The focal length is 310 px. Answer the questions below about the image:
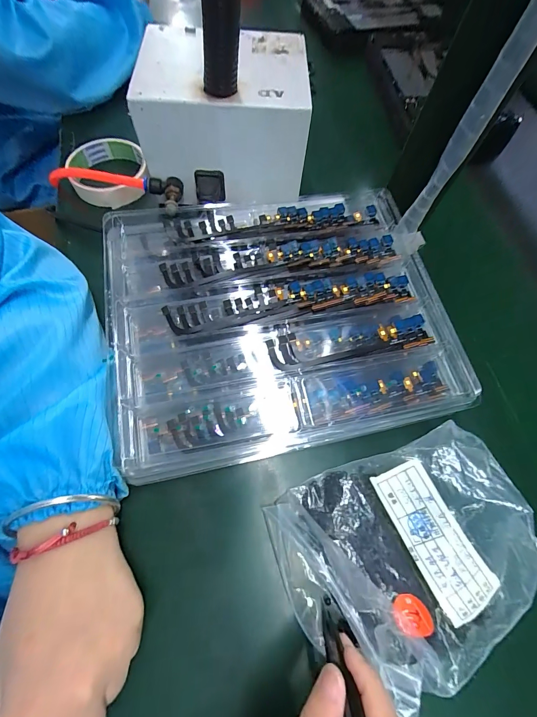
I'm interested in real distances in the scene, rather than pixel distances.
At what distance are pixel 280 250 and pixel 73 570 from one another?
26.9 centimetres

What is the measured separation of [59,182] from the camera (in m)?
0.356

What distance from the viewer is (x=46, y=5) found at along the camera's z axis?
1.088 feet

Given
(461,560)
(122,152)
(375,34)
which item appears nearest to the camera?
(461,560)

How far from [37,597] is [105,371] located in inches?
5.27

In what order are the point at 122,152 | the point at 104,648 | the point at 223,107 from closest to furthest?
the point at 104,648 < the point at 223,107 < the point at 122,152

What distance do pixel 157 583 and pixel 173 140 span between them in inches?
14.69

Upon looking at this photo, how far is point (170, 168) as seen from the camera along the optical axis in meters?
0.343

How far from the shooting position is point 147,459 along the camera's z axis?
0.234 m

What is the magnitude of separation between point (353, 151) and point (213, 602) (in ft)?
2.252

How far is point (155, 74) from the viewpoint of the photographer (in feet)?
0.889

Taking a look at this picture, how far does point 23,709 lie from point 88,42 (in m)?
0.596

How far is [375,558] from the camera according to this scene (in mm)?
215

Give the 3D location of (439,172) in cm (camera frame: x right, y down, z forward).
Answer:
(13.5, -14.7, 24.6)

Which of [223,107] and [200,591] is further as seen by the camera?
[223,107]

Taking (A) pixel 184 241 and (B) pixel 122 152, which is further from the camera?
(B) pixel 122 152

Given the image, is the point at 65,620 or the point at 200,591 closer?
the point at 65,620

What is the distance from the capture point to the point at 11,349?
0.205m

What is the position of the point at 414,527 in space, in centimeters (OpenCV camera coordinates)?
(9.5, 11.0, 20.3)

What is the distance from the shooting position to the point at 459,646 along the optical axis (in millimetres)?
192

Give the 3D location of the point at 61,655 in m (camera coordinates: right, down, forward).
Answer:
(-0.107, 0.154, 0.162)

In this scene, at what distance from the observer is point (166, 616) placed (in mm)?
207
